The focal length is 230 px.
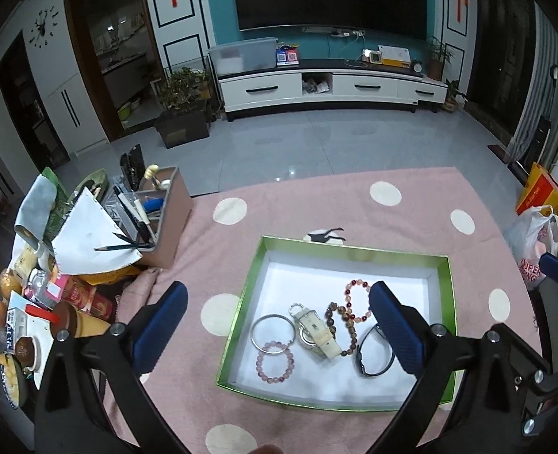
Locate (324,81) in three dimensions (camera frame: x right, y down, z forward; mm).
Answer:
(365, -1147, 1487)

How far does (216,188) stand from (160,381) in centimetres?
103.4

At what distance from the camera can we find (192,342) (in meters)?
0.287

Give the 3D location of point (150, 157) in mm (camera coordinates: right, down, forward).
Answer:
(-988, -525, 1459)

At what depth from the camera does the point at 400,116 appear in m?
1.571

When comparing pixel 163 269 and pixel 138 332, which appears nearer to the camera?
pixel 138 332

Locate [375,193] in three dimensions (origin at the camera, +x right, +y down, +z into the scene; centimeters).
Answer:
(20.3, -7.0, 43.8)

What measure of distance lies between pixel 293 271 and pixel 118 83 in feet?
10.530

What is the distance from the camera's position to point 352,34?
1.269 meters

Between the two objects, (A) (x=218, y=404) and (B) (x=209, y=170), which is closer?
(A) (x=218, y=404)

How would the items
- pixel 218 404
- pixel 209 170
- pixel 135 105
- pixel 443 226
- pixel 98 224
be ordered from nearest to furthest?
pixel 218 404, pixel 98 224, pixel 443 226, pixel 209 170, pixel 135 105

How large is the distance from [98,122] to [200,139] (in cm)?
143.0

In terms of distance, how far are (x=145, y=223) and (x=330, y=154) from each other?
115.4 cm

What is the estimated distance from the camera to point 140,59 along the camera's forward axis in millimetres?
2197

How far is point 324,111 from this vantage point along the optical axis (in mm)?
1617

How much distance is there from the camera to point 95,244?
11.11 inches

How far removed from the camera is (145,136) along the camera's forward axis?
1721 mm

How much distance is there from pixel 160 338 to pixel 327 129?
5.242ft

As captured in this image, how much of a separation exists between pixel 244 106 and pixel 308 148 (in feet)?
2.132

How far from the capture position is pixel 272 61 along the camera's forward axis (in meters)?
1.291

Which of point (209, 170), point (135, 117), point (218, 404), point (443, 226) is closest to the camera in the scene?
point (218, 404)

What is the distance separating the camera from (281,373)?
0.832 ft

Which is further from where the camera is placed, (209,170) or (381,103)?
(381,103)
